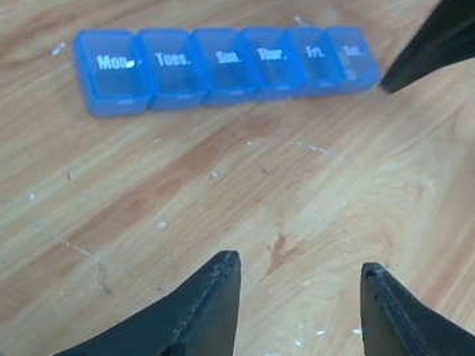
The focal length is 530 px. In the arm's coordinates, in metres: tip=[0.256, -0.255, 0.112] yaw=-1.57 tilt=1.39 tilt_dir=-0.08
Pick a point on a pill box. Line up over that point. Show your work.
Pill box: pixel (107, 59)
Spot straight below the gripper: (206, 344)
Error right in the image ≈ -0.068 m
Error up in the image ≈ 0.115 m
Image right, in the arm's axes = (cos(yaw), sin(yaw)) = (cos(-1.57), sin(-1.57)) = (0.001, -1.000)
Image up, in the arm's axes = (-sin(yaw), cos(yaw)) = (1.000, 0.001)
Move = error right * image right + error up * image up = -0.068 * (0.001, -1.000) + 0.115 * (1.000, 0.001) = (0.115, 0.068) m
Target = tip + move = (0.256, -0.255) + (0.115, 0.068) = (0.371, -0.187) m
Distance to move = sqrt(0.115^2 + 0.068^2) = 0.134 m
Already lined up (within 0.02 m)? 0.134 >= 0.02, so no
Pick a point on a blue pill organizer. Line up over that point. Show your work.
Blue pill organizer: pixel (166, 68)
Spot straight below the gripper: (206, 344)
Error right in the image ≈ -0.041 m
Error up in the image ≈ 0.120 m
Image right, in the arm's axes = (cos(yaw), sin(yaw)) = (cos(-1.57), sin(-1.57)) = (0.001, -1.000)
Image up, in the arm's axes = (-sin(yaw), cos(yaw)) = (1.000, 0.001)
Move = error right * image right + error up * image up = -0.041 * (0.001, -1.000) + 0.120 * (1.000, 0.001) = (0.120, 0.041) m
Target = tip + move = (0.256, -0.255) + (0.120, 0.041) = (0.376, -0.214) m
Distance to move = sqrt(0.120^2 + 0.041^2) = 0.127 m
Already lined up (within 0.02 m)? 0.127 >= 0.02, so no
